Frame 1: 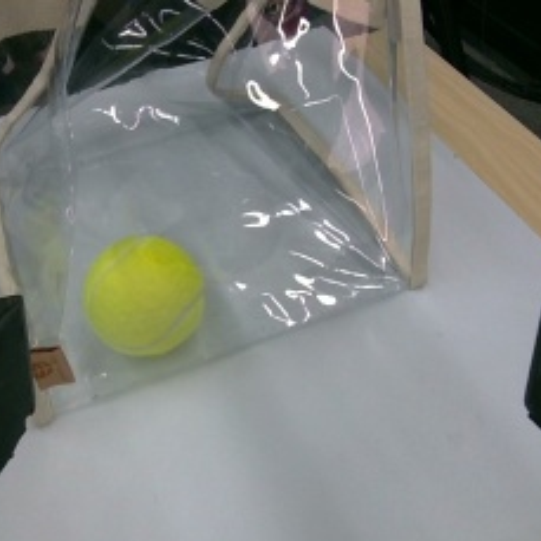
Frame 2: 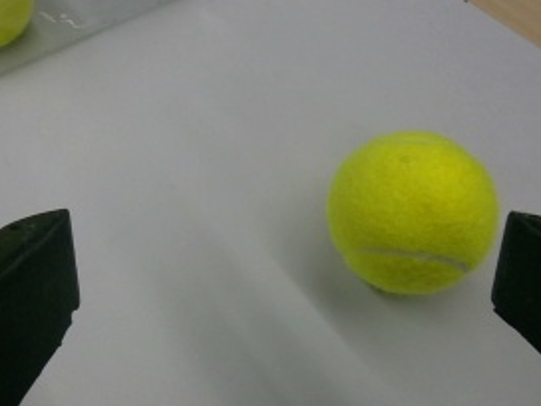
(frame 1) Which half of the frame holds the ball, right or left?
left

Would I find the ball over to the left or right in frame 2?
right

